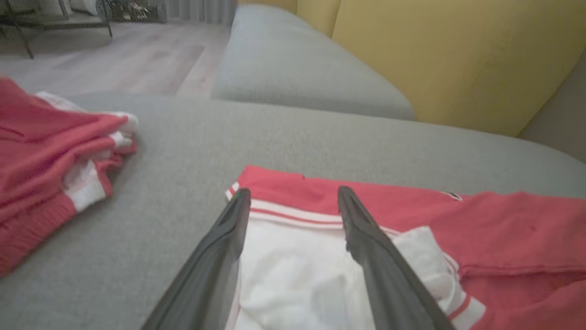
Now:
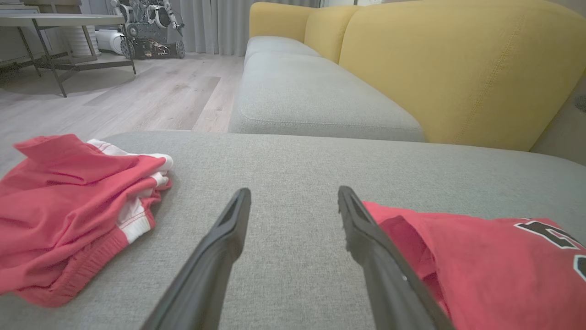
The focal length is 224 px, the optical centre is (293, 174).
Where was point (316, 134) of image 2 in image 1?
[305, 108]
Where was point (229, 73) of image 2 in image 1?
[215, 42]
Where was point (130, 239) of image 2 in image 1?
[78, 207]
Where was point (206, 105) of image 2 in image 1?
[188, 75]
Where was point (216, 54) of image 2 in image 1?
[201, 21]
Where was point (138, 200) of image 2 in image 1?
[91, 162]
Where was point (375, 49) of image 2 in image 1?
[371, 24]
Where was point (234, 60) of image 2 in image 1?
[221, 29]
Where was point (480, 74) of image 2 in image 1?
[477, 54]
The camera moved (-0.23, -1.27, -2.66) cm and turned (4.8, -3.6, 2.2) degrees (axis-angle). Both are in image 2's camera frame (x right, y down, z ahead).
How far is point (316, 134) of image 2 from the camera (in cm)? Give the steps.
Match in image 1: (305, 108)
Lens distortion: small
Corrected for the turn = (305, 108) rotated by (-4.8, 3.6, -2.2) degrees = (317, 127)
Disparity in y = 127 − 134 = -7 px, too small to triangulate
Estimated depth ≈ 58.0 cm
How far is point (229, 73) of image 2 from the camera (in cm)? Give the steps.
Match in image 1: (215, 42)
Lens distortion: small
Corrected for the turn = (215, 42) rotated by (-4.8, 3.6, -2.2) degrees = (229, 71)
Disparity in y = 71 − 73 = -2 px, too small to triangulate
Estimated depth ≈ 231.2 cm
